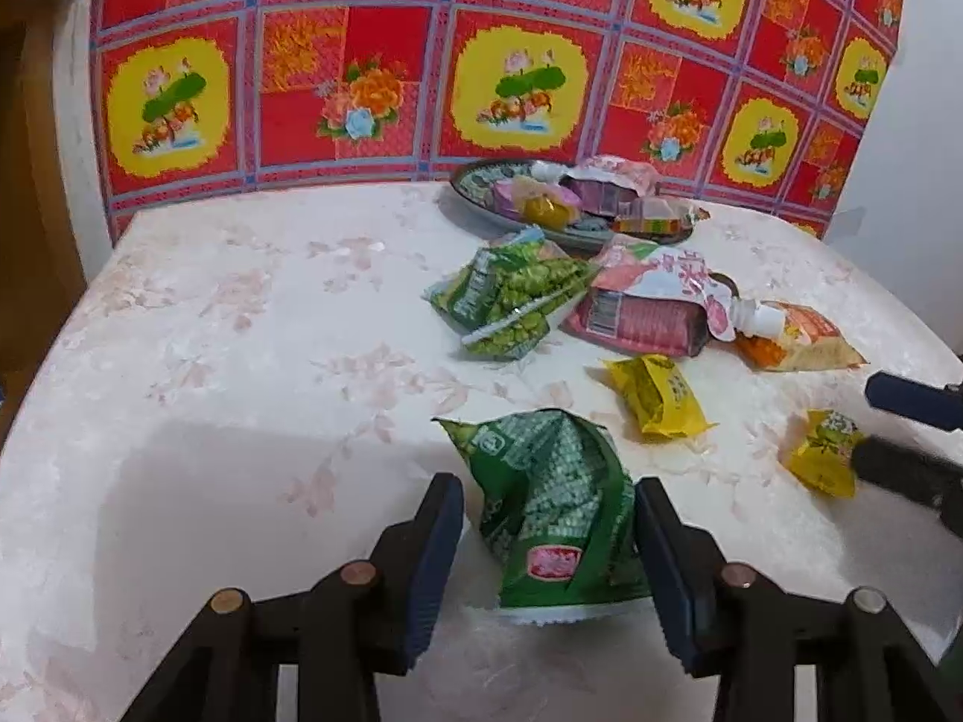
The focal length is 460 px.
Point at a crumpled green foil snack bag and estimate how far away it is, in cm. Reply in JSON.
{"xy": [558, 520], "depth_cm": 9.8}
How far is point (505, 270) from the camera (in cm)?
16.6
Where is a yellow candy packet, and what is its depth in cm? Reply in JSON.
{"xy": [658, 399], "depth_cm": 15.8}
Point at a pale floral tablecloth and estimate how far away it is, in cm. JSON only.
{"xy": [211, 397], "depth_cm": 13.6}
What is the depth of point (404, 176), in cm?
34.3
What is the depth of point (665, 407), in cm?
15.6
